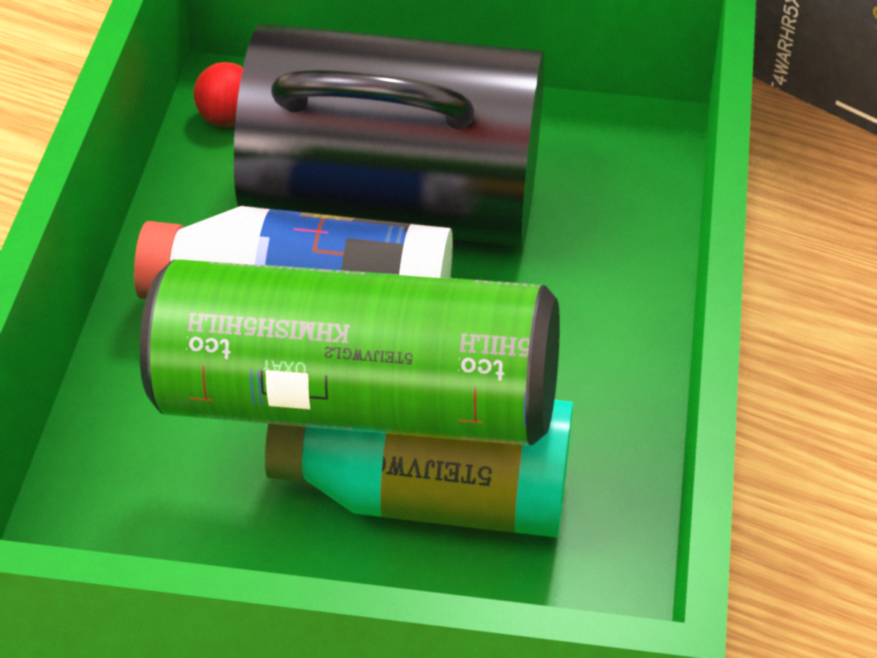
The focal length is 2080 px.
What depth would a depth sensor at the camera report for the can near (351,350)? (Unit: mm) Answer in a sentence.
It's roughly 668 mm from the lens.
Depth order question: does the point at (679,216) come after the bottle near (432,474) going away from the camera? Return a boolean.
True
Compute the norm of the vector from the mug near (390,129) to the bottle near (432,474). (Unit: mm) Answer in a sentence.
My estimate is 157 mm.
